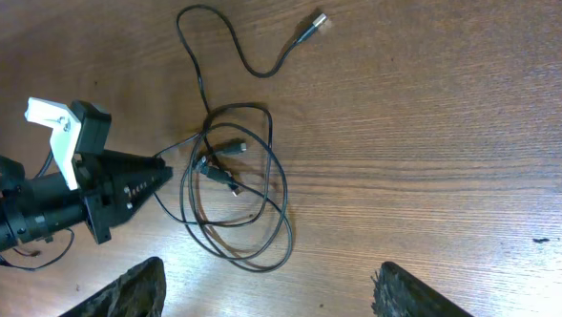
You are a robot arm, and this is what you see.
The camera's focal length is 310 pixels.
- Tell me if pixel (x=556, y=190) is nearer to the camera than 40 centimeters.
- yes
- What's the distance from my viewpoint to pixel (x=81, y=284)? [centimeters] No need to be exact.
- 56 centimeters
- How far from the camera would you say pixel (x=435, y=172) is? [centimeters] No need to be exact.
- 28 centimeters
